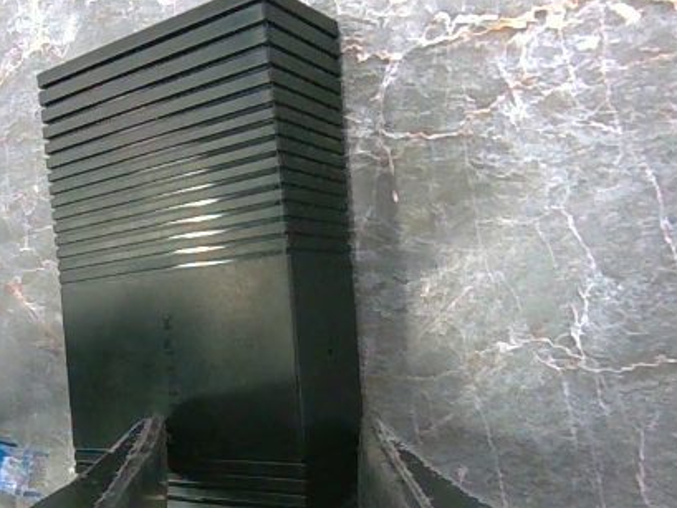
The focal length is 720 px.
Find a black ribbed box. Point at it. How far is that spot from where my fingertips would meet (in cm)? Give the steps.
Where the fingertips would meet: at (265, 434), depth ≈ 14.9 cm
Black ribbed box: at (194, 113), depth ≈ 14.1 cm
Forward = object depth - fingertip depth = 14.1 - 14.9 = -0.8 cm
Right of the fingertips ≈ -1.4 cm
Down from the fingertips ≈ -6.4 cm
Total distance = √(forward² + right² + down²) = √((-0.8)² + (-1.4)² + (-6.4)²) = 6.6 cm
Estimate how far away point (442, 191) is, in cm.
14.2
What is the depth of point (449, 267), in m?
0.142
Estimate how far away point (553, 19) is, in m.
0.128
